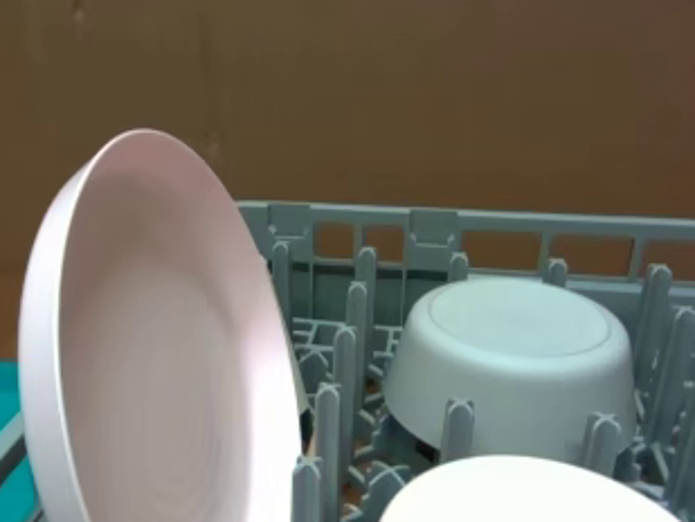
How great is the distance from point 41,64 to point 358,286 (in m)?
0.347

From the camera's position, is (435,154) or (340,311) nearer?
(340,311)

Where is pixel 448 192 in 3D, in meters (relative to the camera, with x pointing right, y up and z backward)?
(0.073, 0.051, -0.587)

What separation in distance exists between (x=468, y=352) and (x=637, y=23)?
1.017 ft

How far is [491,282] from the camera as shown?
39.9 centimetres

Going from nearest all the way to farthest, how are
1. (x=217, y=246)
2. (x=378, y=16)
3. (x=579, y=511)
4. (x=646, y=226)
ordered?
(x=579, y=511), (x=217, y=246), (x=646, y=226), (x=378, y=16)

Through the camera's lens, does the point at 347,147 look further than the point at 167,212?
Yes

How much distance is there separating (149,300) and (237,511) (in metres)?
0.093

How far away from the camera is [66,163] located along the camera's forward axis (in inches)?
23.47

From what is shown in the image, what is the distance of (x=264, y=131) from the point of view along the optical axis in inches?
22.69

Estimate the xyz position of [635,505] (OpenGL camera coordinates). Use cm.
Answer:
(8.8, -7.7, -24.4)

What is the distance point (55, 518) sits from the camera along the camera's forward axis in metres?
0.163

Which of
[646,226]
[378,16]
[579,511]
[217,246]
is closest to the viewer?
[579,511]

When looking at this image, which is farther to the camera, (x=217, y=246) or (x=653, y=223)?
(x=653, y=223)

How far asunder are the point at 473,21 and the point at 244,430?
352 millimetres

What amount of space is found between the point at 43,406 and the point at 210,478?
126 mm

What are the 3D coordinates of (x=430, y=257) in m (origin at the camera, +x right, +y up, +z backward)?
(0.051, 0.001, -0.496)

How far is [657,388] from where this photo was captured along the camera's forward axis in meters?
0.409

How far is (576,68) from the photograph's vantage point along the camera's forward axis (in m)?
0.548

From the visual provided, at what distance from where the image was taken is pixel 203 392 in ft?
0.958

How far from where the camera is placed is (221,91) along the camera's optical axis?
566 millimetres

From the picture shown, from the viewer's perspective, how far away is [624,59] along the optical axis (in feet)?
1.789

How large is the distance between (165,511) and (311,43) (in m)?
0.396
